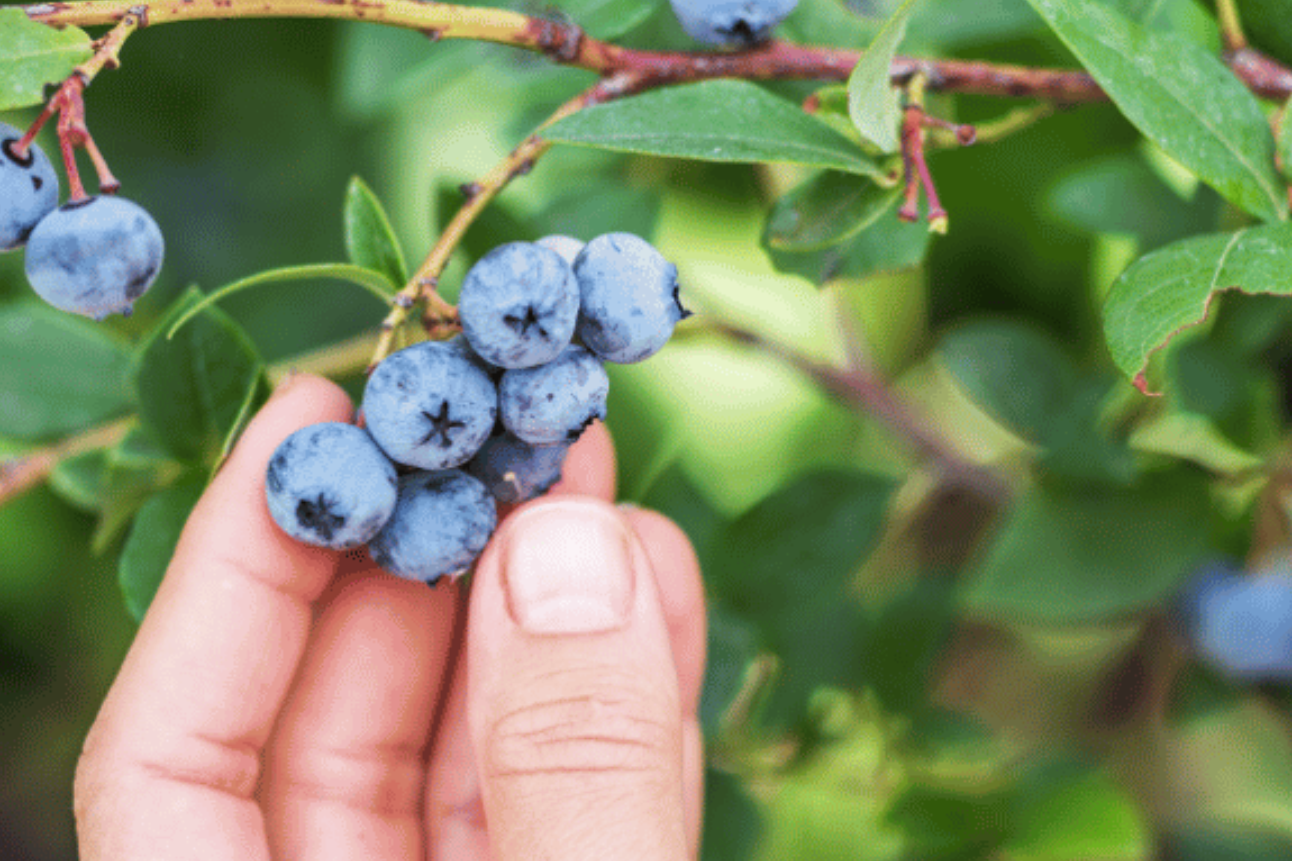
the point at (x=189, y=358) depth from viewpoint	0.25 m.
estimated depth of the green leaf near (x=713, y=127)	0.21 m.
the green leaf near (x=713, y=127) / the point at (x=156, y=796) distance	0.10 m.
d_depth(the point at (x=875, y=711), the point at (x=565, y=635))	0.11 m.
